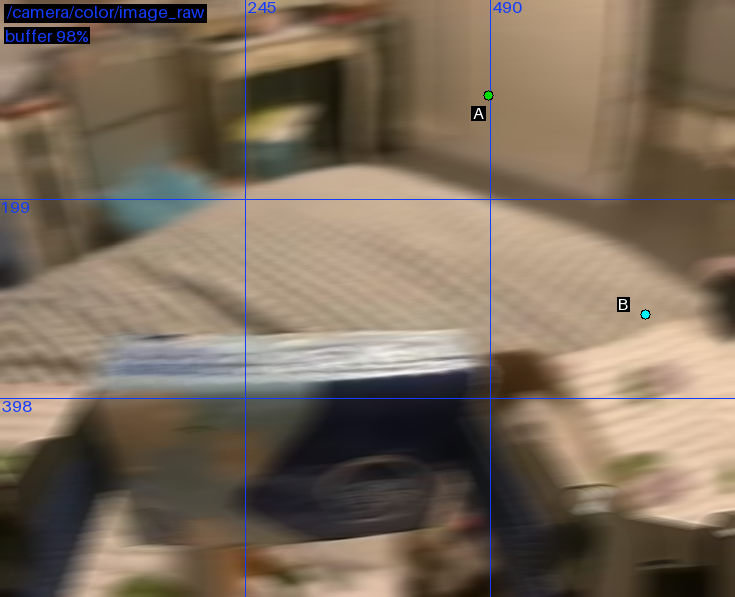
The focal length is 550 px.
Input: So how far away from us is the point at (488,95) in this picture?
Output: 95.8in.
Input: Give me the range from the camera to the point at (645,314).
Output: 20.9in.
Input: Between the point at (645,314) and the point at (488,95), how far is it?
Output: 84.8in.
